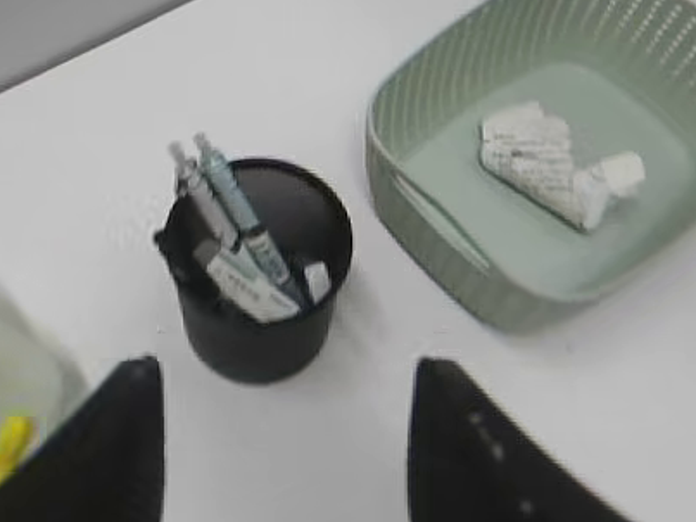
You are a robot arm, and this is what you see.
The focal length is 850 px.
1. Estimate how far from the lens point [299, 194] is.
Around 40 cm
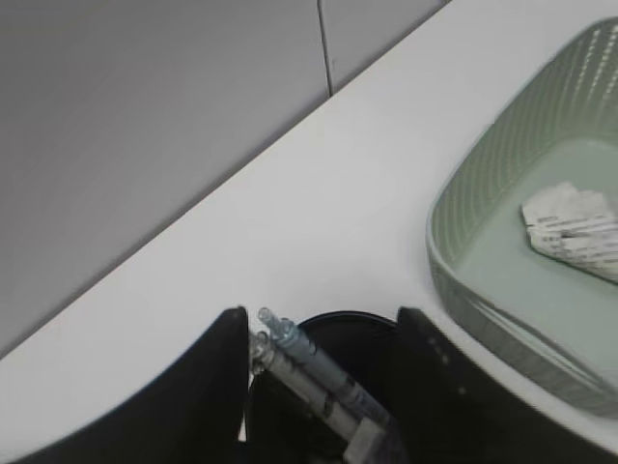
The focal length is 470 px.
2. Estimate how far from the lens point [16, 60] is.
Around 24 cm
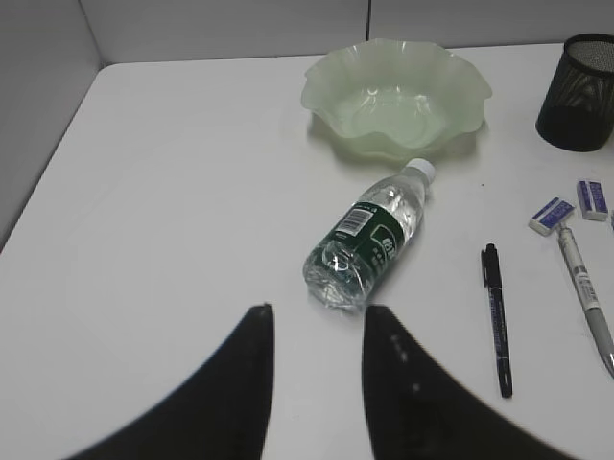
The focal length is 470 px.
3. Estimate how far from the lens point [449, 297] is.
Around 41 cm
